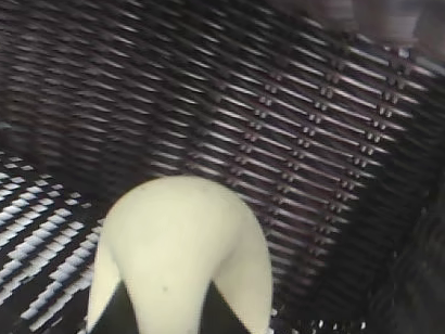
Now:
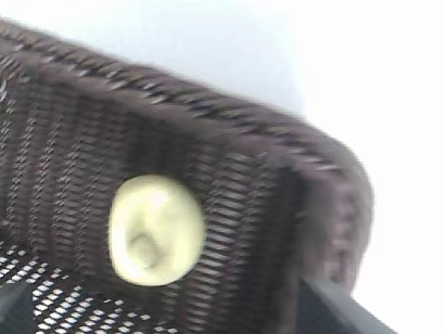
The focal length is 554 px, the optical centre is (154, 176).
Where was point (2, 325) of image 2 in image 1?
on the gripper
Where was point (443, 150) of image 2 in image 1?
out of view
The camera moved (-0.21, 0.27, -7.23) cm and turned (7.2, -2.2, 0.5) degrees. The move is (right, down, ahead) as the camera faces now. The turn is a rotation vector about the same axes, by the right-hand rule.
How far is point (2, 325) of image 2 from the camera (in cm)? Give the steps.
In image 1: it moves with the camera, so can't triangulate
Estimated depth: about 10.8 cm
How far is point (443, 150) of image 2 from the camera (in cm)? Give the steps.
In image 1: out of view, so can't triangulate
Estimated depth: about 26.7 cm
